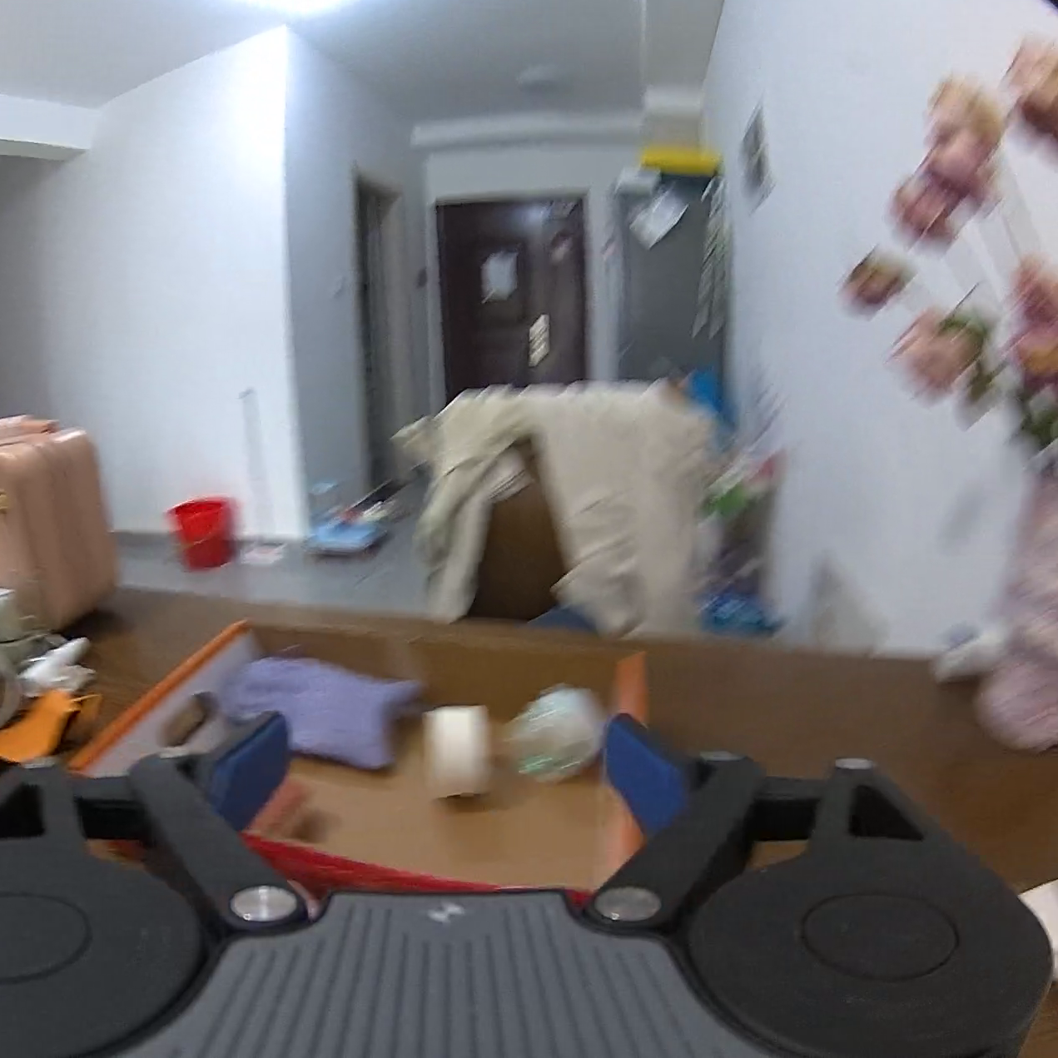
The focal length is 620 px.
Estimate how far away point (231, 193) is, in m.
2.367
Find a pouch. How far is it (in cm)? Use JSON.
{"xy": [327, 709], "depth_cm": 44.9}
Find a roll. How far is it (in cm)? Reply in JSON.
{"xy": [460, 751], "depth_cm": 37.6}
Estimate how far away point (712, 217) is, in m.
2.285
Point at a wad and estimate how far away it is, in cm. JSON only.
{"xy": [552, 734], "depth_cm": 40.0}
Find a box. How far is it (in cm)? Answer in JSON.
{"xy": [631, 692], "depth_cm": 39.2}
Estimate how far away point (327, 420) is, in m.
3.072
